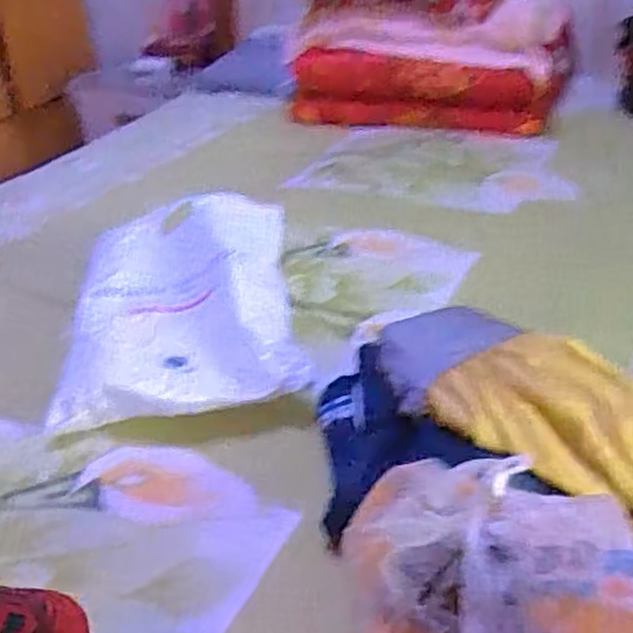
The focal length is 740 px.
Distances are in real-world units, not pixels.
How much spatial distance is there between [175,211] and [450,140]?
2.267 feet

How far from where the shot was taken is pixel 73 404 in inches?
32.28

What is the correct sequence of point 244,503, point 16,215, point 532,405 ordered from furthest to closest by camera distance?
point 16,215, point 244,503, point 532,405

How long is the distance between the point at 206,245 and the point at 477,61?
0.80 meters

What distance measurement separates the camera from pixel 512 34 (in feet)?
5.24

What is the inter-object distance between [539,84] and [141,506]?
1169 millimetres

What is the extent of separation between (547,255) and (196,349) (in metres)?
0.68

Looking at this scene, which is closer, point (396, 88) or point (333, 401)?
point (333, 401)

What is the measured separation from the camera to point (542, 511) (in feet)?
1.68

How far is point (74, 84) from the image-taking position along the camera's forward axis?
2239 mm

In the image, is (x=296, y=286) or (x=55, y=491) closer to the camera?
(x=55, y=491)

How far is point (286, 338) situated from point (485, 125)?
0.94 meters

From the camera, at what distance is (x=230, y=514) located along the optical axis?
0.73m

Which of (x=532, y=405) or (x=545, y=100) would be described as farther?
(x=545, y=100)

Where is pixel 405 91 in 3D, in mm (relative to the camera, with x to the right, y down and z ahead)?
(195, -496, 1581)

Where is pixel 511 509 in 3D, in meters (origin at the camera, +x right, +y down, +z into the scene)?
(0.132, 0.128, 0.516)

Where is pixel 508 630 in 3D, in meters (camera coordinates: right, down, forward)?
(0.114, 0.185, 0.464)

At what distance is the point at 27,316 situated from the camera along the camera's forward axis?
110.3 centimetres

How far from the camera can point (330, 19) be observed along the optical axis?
1.55 meters

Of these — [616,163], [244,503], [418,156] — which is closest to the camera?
[244,503]

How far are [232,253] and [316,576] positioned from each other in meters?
0.45

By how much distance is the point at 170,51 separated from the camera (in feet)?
7.66

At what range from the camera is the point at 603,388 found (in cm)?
71.7
